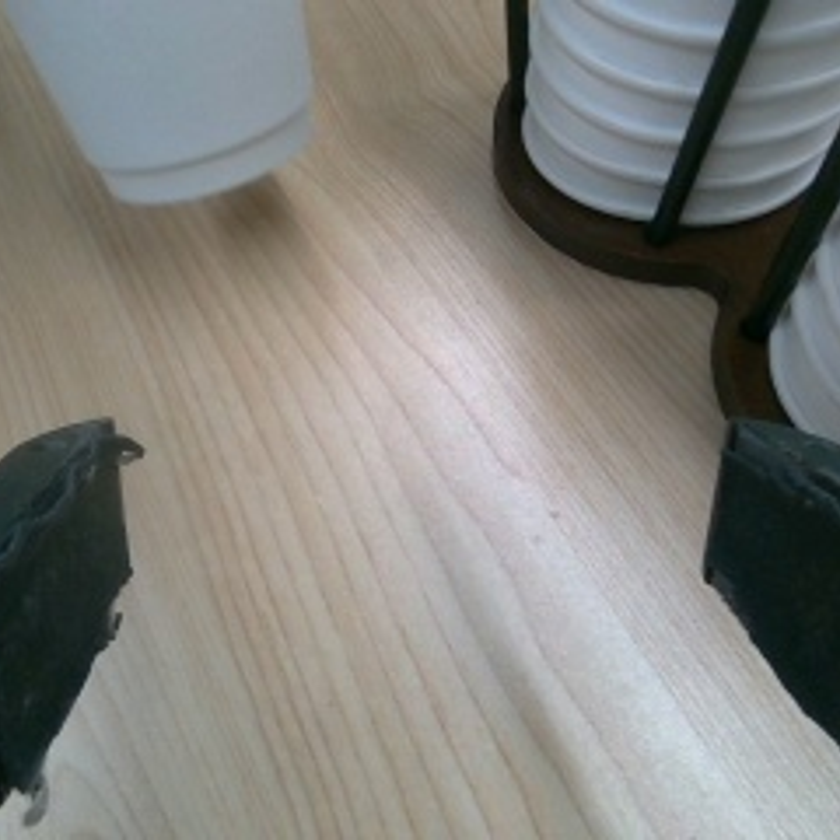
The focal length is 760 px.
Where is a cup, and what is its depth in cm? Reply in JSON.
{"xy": [173, 75], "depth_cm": 17.3}
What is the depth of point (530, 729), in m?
0.17
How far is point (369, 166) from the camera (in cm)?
25.3
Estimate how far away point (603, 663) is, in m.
0.17
